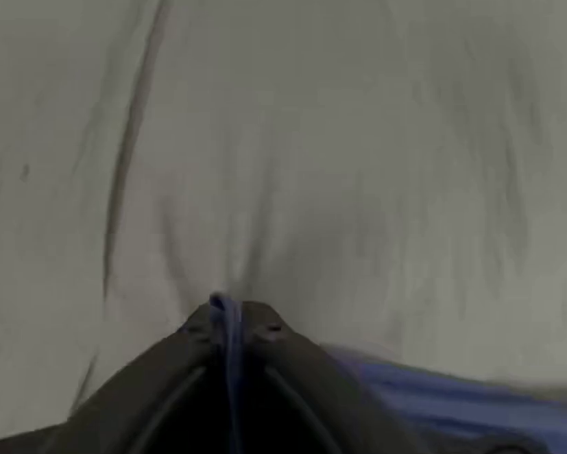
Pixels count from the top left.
Q: distance camera the point at (324, 147)
Use millimetres. Answer in JSON.
A: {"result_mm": 132}
Q: Could you estimate how far the point at (429, 393) is from the camera? Use millimetres. Answer in JSON.
A: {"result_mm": 130}
Q: Is the point at (188, 231) more distant from the camera than 90mm? Answer in JSON.
A: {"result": true}
Q: What's the camera's distance to the point at (164, 286)? Use millimetres. Answer in JSON.
A: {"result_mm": 116}
Q: Tell me if the point at (68, 204) is nearer to the camera than 180mm. Answer in JSON.
A: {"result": true}
Q: Estimate the camera's range to the point at (426, 283). Use millimetres. Answer in JSON.
A: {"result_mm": 128}
Q: Quick one: depth of the point at (97, 182)? Use millimetres. Answer in JSON.
A: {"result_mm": 118}
